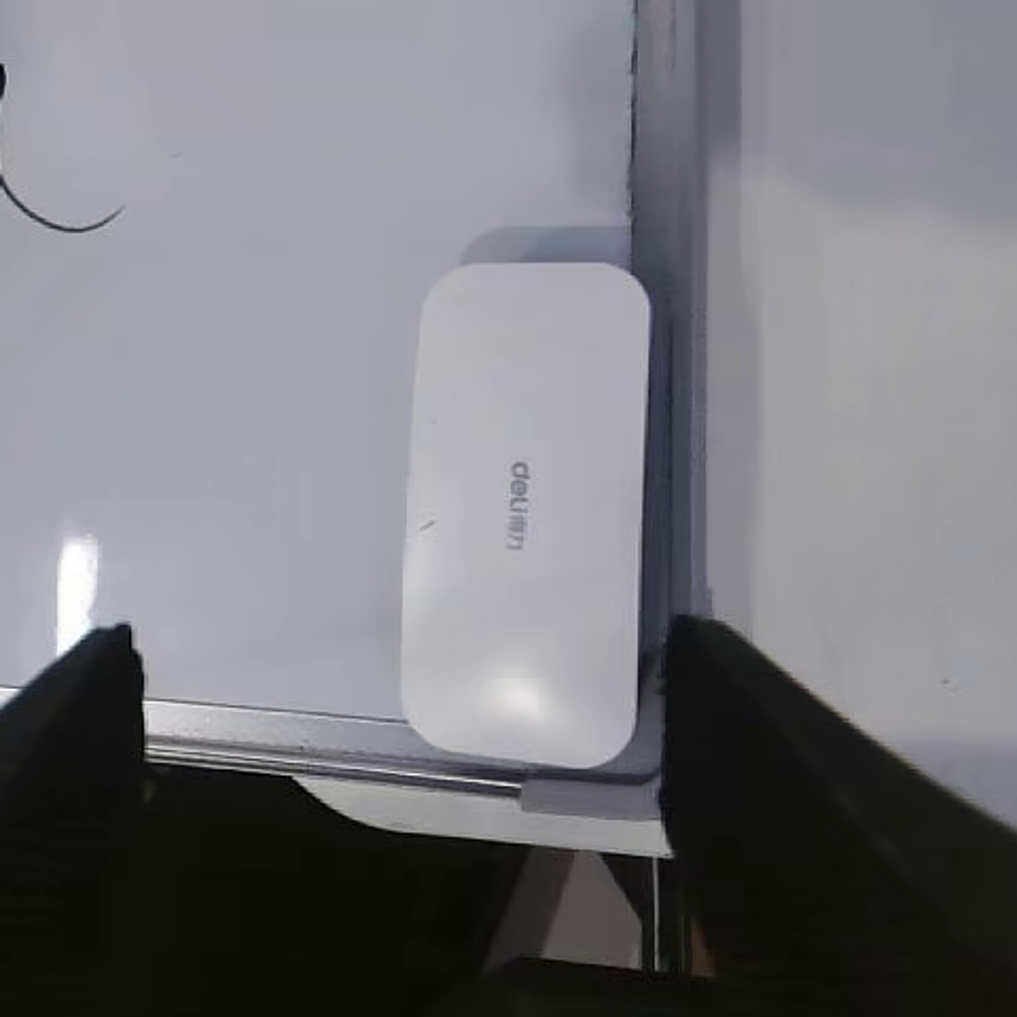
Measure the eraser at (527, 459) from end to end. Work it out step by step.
Actual size ≈ 13.2 cm
Edges: (514, 761), (536, 263)
Size in pixels = √((536 - 514)² + (761 - 263)²) = 498 px
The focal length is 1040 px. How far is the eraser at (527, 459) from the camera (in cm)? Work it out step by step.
Depth = focal length · actual size / size in pixels = 1040 · 13.2 / 498 = 27.6 cm
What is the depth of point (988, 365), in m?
0.283
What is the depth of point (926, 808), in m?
0.079
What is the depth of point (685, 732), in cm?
11.2
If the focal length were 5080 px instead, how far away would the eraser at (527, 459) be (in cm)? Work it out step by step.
Depth = focal length · actual size / size in pixels = 5080 · 13.2 / 498 = 134.7 cm
